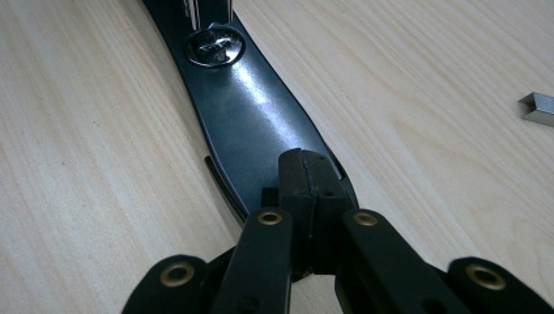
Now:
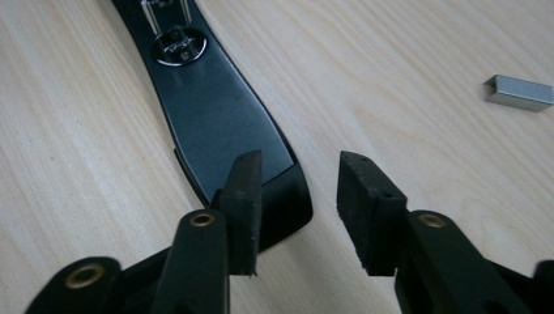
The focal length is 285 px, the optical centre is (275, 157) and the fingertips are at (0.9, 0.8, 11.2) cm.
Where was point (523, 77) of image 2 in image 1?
out of view
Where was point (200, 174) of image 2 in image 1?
[239, 184]
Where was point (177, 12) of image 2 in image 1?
[221, 8]
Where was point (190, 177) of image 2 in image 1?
[226, 187]
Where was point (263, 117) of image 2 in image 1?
[305, 124]
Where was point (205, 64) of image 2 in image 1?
[242, 67]
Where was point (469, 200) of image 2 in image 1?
[519, 221]
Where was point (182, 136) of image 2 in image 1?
[218, 142]
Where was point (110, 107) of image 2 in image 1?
[132, 109]
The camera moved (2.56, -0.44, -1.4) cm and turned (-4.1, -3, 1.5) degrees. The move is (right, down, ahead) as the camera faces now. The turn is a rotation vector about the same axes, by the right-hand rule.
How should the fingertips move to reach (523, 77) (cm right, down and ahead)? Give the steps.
Match in image 1: out of view, so can't triangulate
Estimated depth ≈ 17.5 cm
Right of the camera ≈ 15.4 cm
Down from the camera ≈ -5.0 cm
Offset = (right, down, depth) − fingertips = (15.4, -5.0, 17.5) − (0.9, 0.8, 11.2) = (14.5, -5.8, 6.3) cm
Between the fingers? no
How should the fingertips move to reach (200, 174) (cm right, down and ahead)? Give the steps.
Match in image 1: (239, 184)
Lens distortion: small
Without the rotation = (239, 184) rotated by (4.1, 3, -1.5) degrees = (255, 164)
Shift in x = 255 − 200 = 55 px
Pixels from centre = 255 − 275 = -20 px
Depth = (focal length × move right − pixels from centre × move ahead) ÷ shift = (285 × 2.56 − (-20) × (-1.4)) ÷ 55 = (729.6 − 28) ÷ 55 = 701.6 ÷ 55 = 12.8 cm
Right of the camera = (x − centre x) × depth ÷ focal length = (200 − 275) × 12.8 ÷ 285 = -3.4 cm
Down from the camera = (y − centre y) × depth ÷ focal length = (174 − 157) × 12.8 ÷ 285 = 0.8 cm
Offset = (right, down, depth) − fingertips = (-3.4, 0.8, 12.8) − (0.9, 0.8, 11.2) = (-4.3, 0.0, 1.6) cm
Between the fingers? no
